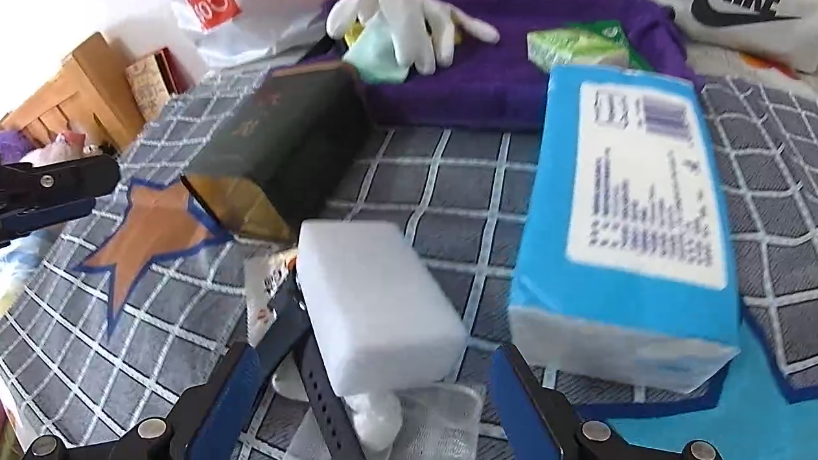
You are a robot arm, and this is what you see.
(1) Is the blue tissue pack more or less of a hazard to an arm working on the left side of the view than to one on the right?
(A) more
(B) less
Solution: B
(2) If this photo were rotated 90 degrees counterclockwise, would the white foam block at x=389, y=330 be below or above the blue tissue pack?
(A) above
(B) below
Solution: B
